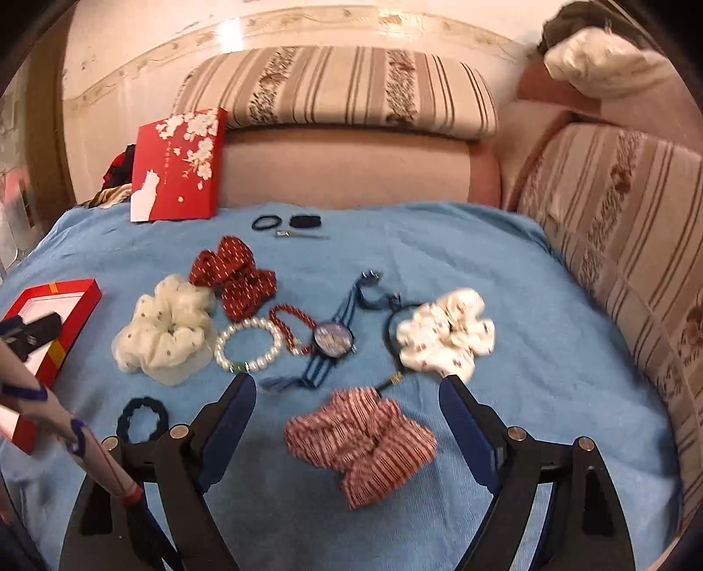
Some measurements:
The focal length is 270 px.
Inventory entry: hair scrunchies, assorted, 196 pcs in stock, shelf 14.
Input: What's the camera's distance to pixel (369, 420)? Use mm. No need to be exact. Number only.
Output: 165
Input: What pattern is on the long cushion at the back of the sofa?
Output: It has stripes along with bands of floral decoration.
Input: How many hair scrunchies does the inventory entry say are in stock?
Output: 196 pcs
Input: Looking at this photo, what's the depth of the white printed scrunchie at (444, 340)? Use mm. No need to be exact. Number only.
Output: 224
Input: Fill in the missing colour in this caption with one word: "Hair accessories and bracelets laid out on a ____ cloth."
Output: Blue
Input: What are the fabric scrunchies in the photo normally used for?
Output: Tying back hair
